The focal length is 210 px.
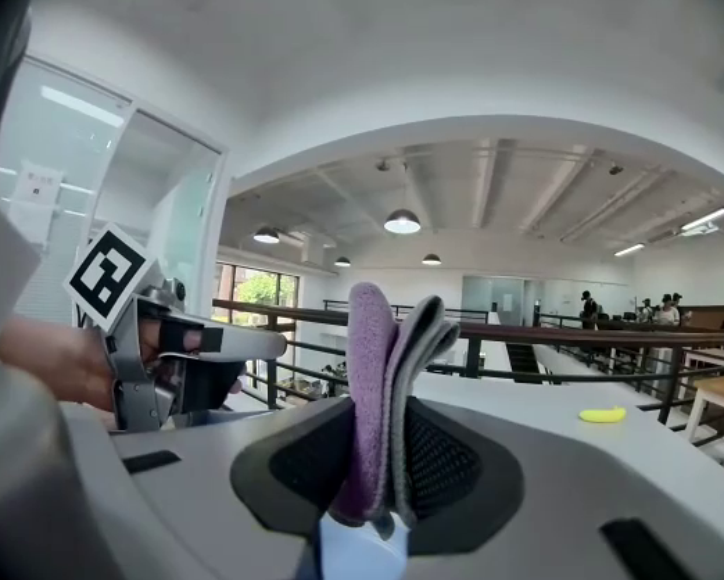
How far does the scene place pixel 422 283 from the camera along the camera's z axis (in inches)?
260.84

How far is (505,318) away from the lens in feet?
18.271

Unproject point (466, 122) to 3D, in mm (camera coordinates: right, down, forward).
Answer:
(606, -1024, 986)

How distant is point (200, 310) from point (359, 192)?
419.9 centimetres

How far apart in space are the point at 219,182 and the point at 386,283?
586.2 centimetres

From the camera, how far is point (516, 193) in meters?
3.833

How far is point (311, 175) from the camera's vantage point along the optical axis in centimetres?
410.1

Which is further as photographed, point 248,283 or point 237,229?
point 248,283

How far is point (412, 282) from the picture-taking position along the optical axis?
22.153 ft

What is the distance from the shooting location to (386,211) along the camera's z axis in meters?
5.591

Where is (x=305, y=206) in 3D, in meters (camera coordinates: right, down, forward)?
(-1.540, -2.265, 5.464)

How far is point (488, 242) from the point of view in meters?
5.855

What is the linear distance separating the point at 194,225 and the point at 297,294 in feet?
19.747

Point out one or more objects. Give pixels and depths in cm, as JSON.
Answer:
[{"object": "cloth", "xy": [373, 360], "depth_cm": 10.6}]

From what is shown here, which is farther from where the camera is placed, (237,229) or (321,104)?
(237,229)

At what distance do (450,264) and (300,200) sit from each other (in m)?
4.786

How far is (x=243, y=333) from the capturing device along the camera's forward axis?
0.168m

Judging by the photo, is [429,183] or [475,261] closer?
[429,183]
